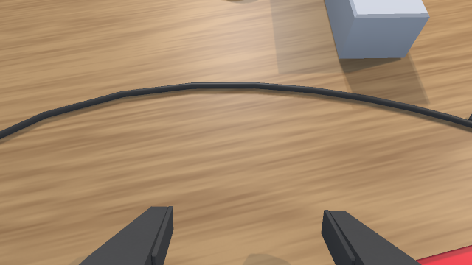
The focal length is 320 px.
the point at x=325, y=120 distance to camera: 7.3 in
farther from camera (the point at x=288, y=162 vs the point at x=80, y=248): The point at x=288, y=162
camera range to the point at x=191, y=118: 7.4 in
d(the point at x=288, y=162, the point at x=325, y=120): 1.4 in
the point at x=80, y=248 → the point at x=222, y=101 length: 4.2 in
